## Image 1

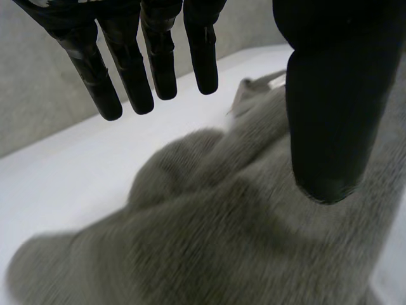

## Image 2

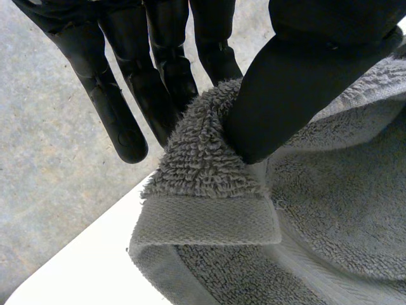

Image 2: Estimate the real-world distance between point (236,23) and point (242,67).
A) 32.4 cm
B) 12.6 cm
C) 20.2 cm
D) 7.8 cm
B)
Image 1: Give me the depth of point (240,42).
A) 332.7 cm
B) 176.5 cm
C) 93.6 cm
C)
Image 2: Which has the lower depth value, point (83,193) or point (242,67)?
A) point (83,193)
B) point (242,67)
A)
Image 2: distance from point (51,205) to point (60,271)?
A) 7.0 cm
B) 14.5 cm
B)
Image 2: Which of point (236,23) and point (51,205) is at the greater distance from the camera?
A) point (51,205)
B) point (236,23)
B)
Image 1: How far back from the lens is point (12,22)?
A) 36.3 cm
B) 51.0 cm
B)
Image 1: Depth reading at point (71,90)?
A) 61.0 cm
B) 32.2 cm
A)
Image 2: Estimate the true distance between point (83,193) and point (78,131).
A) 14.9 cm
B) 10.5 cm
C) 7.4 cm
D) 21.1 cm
A)
